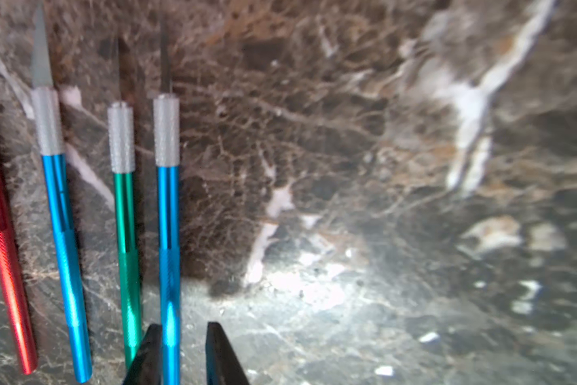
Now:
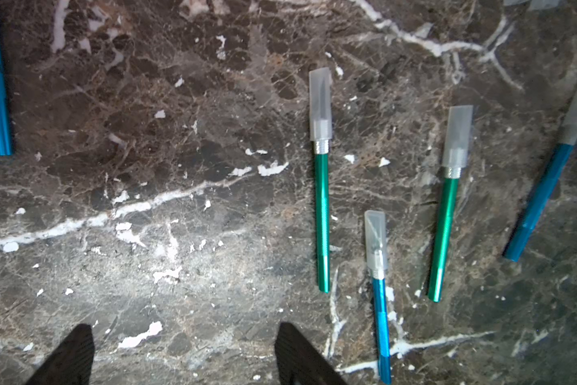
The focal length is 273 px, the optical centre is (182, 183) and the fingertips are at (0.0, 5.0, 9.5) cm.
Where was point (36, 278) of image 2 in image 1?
out of view
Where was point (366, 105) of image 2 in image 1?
out of view
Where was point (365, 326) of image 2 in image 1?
out of view
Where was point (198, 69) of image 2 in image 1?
[469, 323]
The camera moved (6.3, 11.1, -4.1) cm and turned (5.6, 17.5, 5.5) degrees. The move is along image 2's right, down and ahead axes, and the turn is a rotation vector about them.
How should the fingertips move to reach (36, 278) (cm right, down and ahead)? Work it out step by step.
In image 1: out of view, so can't triangulate
Depth by eye ≈ 16.3 cm
Right of the camera ≈ -8.7 cm
Down from the camera ≈ 5.3 cm
From the fingertips = (right, down, depth) - fingertips = (-8.7, 5.3, 16.3) - (0.0, 5.0, 9.5) = (-8.7, 0.3, 6.8) cm
If I closed now, would that point be between the fingertips? no
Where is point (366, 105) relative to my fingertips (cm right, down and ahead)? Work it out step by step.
In image 1: out of view, so can't triangulate
Depth by eye ≈ 18.4 cm
Right of the camera ≈ 12.5 cm
Down from the camera ≈ -5.0 cm
From the fingertips = (right, down, depth) - fingertips = (12.5, -5.0, 18.4) - (0.0, 5.0, 9.5) = (12.5, -10.0, 8.9) cm
If I closed now, would that point be between the fingertips? no
